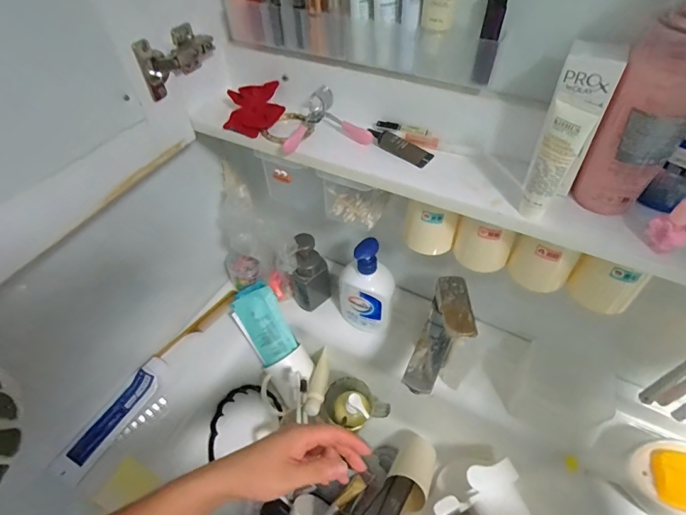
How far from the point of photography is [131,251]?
0.51 metres

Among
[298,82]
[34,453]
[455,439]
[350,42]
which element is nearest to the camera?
[350,42]

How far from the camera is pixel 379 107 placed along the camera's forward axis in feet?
1.72

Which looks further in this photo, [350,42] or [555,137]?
[350,42]

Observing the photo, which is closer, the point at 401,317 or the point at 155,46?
the point at 155,46

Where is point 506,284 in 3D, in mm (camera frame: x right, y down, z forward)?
(251, 42, 606)

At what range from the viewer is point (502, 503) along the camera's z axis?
1.844 ft

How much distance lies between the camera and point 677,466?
1.615 feet

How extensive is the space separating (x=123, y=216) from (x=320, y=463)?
1.175ft

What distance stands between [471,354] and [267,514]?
40.3 centimetres

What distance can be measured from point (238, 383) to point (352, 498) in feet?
0.87

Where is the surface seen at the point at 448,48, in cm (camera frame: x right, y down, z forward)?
(10.0, -19.7, 37.3)

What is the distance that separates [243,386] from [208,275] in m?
0.20

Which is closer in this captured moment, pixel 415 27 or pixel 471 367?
pixel 415 27

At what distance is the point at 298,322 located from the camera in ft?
2.69

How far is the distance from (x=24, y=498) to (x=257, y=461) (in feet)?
1.40

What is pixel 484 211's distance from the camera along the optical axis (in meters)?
0.37

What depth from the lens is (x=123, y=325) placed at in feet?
1.87

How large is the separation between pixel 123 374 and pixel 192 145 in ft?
1.23

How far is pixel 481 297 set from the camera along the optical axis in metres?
0.63

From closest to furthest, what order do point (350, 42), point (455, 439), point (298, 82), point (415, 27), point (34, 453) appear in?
point (415, 27)
point (350, 42)
point (298, 82)
point (34, 453)
point (455, 439)

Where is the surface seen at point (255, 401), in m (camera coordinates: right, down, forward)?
(-0.150, 0.247, 0.678)

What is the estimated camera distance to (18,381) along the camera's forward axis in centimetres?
47.6
